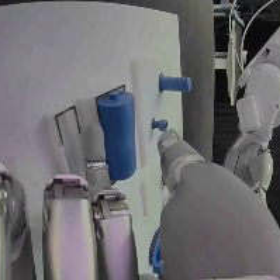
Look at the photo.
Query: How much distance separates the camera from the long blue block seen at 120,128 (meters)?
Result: Approx. 0.155 m
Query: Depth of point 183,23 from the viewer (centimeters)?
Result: Approx. 34.9 cm
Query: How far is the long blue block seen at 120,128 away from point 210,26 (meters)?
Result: Approx. 0.540 m
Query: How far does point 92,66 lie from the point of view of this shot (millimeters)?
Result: Approx. 162 mm
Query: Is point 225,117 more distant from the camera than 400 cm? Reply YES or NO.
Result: NO
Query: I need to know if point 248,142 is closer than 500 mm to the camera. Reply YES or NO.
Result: YES
